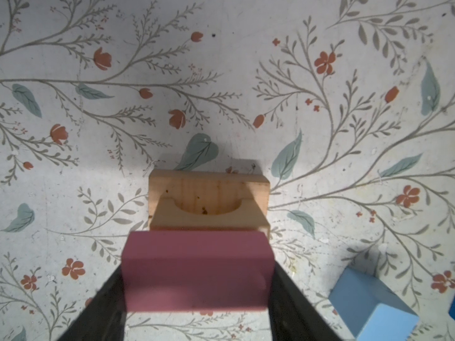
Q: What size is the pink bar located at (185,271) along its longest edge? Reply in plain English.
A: It measures roughly 5.7 centimeters.
